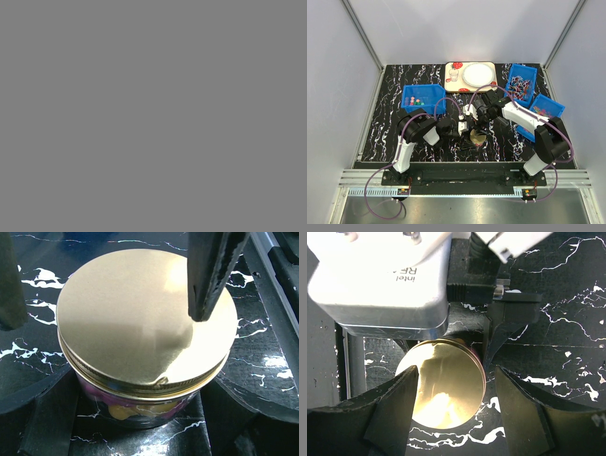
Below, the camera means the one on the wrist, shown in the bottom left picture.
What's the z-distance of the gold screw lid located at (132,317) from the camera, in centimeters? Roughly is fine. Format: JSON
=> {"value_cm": 10}
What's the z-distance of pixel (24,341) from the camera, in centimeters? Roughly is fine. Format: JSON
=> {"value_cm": 16}
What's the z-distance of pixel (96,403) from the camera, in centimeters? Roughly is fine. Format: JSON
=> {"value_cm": 13}
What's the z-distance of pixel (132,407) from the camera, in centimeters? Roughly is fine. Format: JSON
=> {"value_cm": 10}
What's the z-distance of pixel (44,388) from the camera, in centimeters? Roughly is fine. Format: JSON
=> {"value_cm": 9}
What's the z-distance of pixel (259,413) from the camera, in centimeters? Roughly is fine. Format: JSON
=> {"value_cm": 8}
